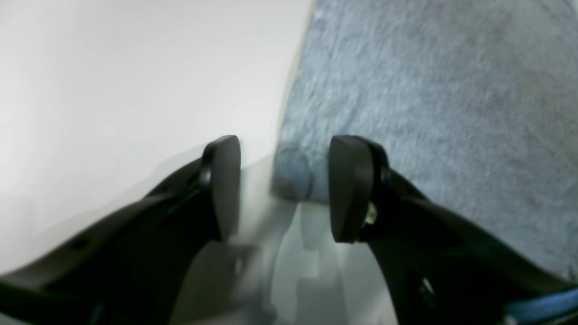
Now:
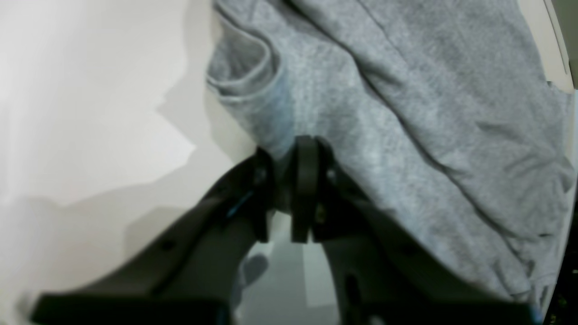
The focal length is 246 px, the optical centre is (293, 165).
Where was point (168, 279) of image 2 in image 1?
on the gripper
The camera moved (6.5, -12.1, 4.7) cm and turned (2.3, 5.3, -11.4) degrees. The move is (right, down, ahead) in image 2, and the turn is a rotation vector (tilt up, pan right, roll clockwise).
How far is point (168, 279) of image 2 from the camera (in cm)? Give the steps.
Same point in image 1: it moves with the camera, so can't triangulate
Estimated depth ≈ 5.2 cm
